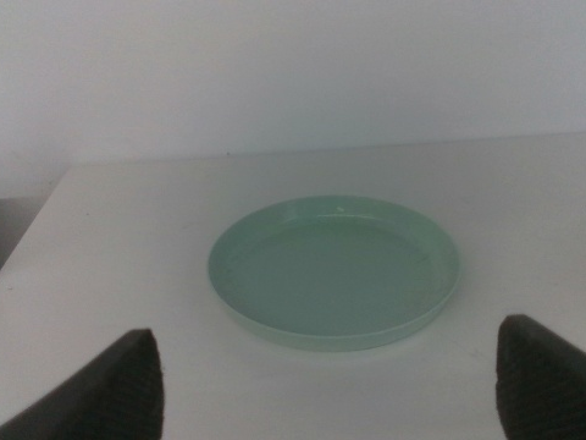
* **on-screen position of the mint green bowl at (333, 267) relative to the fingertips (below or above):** above
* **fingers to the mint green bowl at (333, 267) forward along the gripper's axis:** 0.281 m
